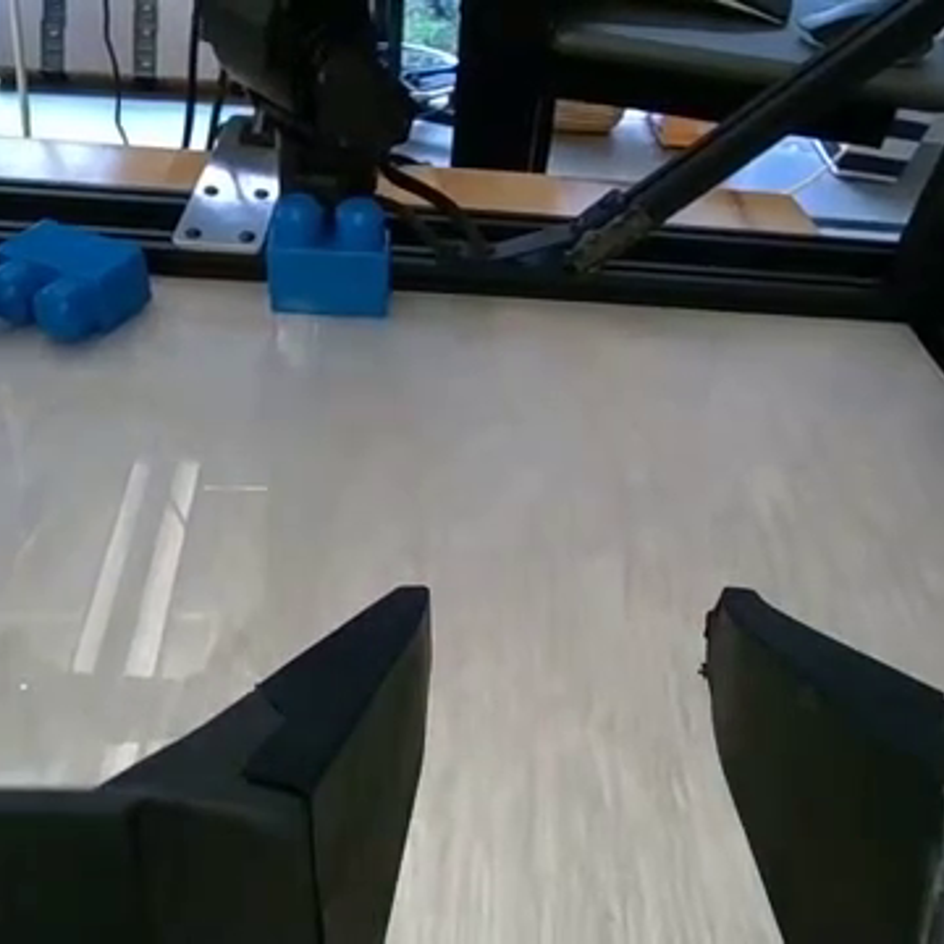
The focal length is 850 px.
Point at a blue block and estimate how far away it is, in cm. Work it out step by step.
Pixel: (331, 250)
Edges: (268, 255), (389, 255)
Span in pixels = 389 - 268 = 121 px
Real span ≈ 6.2 cm
Depth = focal length × real span / span in pixels = 850 × 6.2 / 121 = 43.6 cm
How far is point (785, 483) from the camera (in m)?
0.40
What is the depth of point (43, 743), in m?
0.27
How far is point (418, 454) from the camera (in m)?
0.39
